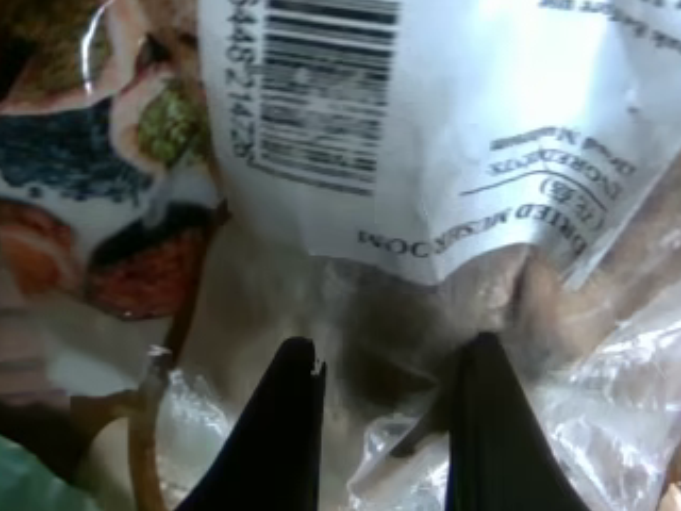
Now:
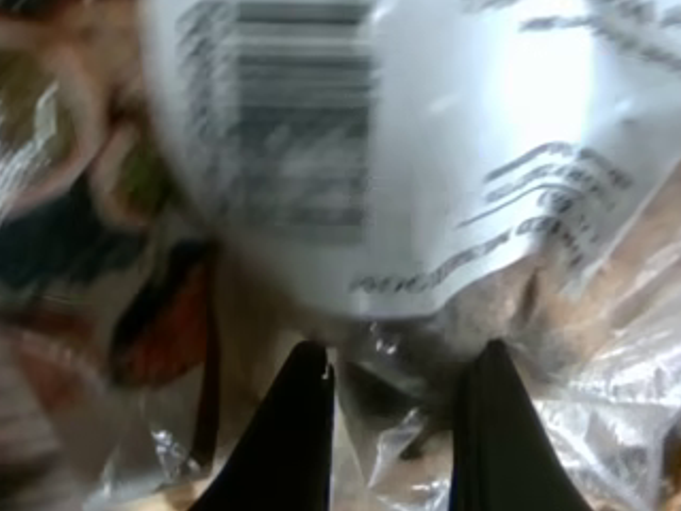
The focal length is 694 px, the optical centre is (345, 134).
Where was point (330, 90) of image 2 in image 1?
moved
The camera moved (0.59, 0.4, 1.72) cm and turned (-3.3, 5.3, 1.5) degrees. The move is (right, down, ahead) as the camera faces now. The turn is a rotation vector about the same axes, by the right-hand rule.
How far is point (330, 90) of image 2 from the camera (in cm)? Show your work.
Match in image 1: it moved, so can't triangulate
Estimated depth ≈ 7.1 cm
